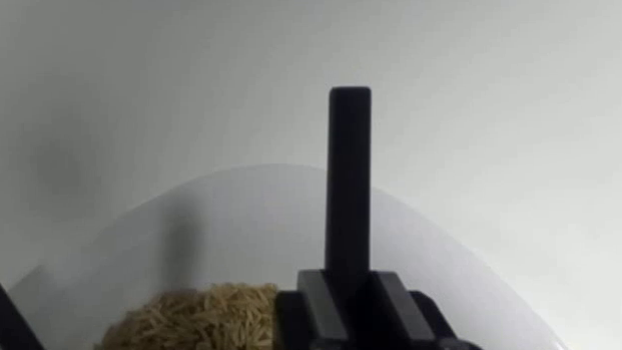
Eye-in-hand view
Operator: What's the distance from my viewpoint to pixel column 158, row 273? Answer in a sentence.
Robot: From where the picture was taken, pixel column 158, row 273 is about 23.2 cm away.
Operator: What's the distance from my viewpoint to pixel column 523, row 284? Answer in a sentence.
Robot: From where the picture was taken, pixel column 523, row 284 is about 27.4 cm away.
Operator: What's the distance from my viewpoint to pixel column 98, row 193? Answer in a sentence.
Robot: From where the picture was taken, pixel column 98, row 193 is about 26.7 cm away.
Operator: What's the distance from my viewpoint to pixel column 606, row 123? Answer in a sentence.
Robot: From where the picture was taken, pixel column 606, row 123 is about 31.3 cm away.
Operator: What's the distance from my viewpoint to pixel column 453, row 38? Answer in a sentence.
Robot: From where the picture was taken, pixel column 453, row 38 is about 32.3 cm away.
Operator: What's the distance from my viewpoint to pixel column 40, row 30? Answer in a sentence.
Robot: From where the picture was taken, pixel column 40, row 30 is about 29.7 cm away.
